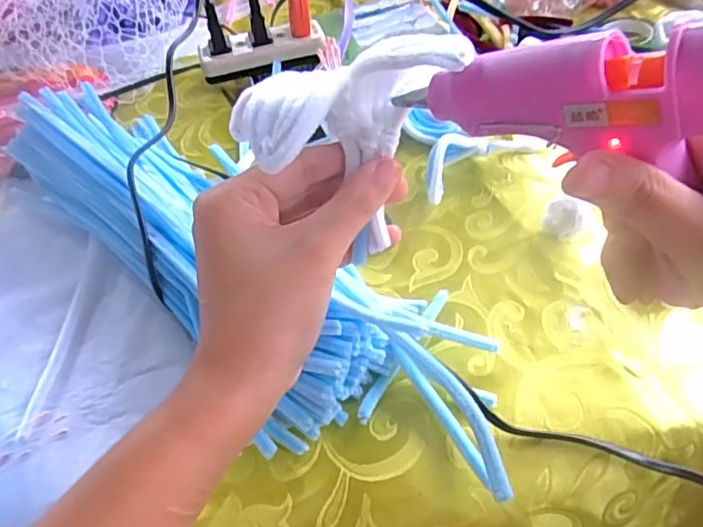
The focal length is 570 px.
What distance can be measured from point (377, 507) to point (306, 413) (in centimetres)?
5.3

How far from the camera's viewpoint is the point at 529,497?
0.838 ft

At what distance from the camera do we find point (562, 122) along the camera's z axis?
190 millimetres

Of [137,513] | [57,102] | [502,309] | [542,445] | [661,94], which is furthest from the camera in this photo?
[57,102]

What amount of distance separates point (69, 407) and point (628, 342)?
0.959ft

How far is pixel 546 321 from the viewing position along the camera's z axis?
312 millimetres

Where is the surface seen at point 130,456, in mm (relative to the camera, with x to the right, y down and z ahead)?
(-82, 71, 212)

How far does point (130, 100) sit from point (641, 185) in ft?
1.425

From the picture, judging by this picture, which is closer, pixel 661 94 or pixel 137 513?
pixel 661 94

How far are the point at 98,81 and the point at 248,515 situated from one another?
37.1cm

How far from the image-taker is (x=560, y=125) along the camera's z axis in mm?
190

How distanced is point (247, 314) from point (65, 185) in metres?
0.217

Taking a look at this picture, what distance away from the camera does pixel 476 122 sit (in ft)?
0.695

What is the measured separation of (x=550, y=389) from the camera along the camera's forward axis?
283mm

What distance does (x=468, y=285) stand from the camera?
33.9 centimetres

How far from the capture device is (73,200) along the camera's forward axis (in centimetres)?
36.7

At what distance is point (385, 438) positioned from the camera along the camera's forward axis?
0.278 m

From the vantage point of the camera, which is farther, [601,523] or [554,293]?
[554,293]

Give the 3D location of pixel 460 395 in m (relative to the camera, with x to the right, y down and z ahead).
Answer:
(0.046, 0.056, 0.244)

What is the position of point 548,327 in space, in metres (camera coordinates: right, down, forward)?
(0.106, 0.034, 0.308)

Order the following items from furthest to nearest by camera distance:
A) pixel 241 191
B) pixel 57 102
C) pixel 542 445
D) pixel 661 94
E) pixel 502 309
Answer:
pixel 57 102 → pixel 502 309 → pixel 542 445 → pixel 241 191 → pixel 661 94

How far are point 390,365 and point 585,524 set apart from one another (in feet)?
0.386

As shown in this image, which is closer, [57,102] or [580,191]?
[580,191]
